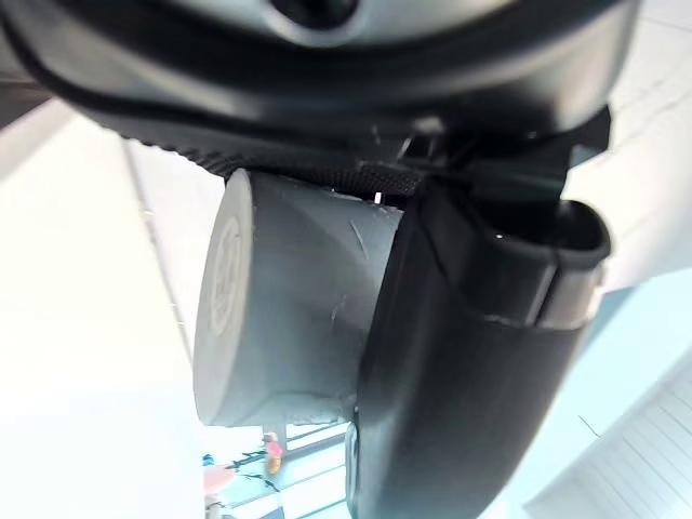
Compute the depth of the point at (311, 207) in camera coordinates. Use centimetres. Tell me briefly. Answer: The point at (311, 207) is at a depth of 8.3 centimetres.
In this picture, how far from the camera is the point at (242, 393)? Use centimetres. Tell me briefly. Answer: The point at (242, 393) is at a depth of 7.3 centimetres.
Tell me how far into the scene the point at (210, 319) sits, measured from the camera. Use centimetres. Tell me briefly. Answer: The camera is separated from the point at (210, 319) by 8.7 centimetres.
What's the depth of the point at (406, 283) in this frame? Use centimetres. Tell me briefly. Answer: From the viewpoint of this photo, the point at (406, 283) is 6.2 centimetres away.
